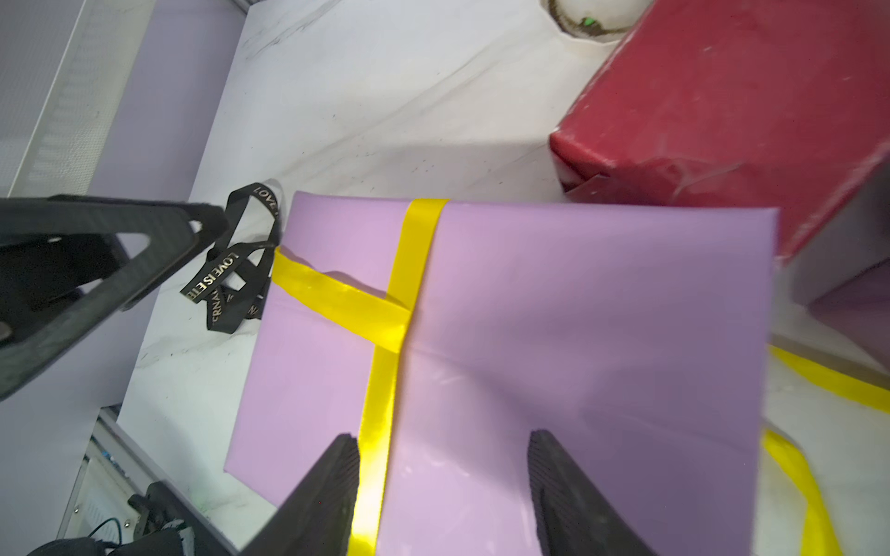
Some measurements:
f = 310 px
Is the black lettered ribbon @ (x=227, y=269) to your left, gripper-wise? Yes
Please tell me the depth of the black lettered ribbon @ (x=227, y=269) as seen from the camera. The camera is separated from the black lettered ribbon @ (x=227, y=269) by 0.424 meters.
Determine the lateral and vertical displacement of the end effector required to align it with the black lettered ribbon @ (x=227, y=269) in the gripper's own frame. In the gripper frame, pointing the fingers straight at the black lettered ribbon @ (x=227, y=269) calls for a shift of 0.292 meters to the left and 0.099 meters down.
